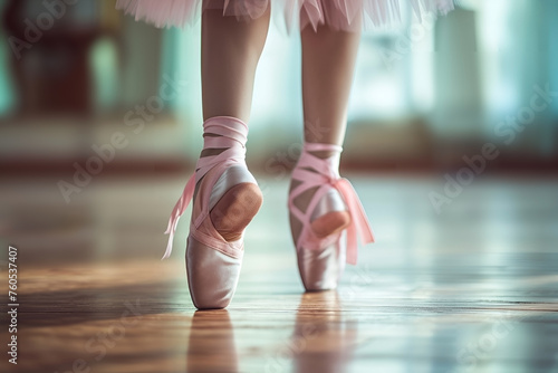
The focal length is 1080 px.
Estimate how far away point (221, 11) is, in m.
1.421
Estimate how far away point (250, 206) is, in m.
1.334
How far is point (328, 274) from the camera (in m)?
1.584
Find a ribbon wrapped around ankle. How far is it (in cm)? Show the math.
Location: (229, 155)
Endpoints: (162, 258), (237, 118)
Size in the image = sqrt((237 - 162)**2 + (258 - 118)**2) = 159 px
True size ~ 20.6 cm
Depth = focal length * true size / size in the image = 1080 * 20.6 / 159 = 139.9 cm
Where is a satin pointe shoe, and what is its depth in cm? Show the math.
Location: (217, 212)
Endpoints: (208, 308), (225, 116)
Size in the image = sqrt((225 - 208)**2 + (308 - 116)**2) = 193 px
True size ~ 24.4 cm
Depth = focal length * true size / size in the image = 1080 * 24.4 / 193 = 136.5 cm
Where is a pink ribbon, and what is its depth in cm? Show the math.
Location: (355, 220)
Endpoints: (346, 179), (355, 264)
Size in the image = sqrt((355 - 346)**2 + (264 - 179)**2) = 85 px
True size ~ 12.5 cm
Depth = focal length * true size / size in the image = 1080 * 12.5 / 85 = 158.8 cm
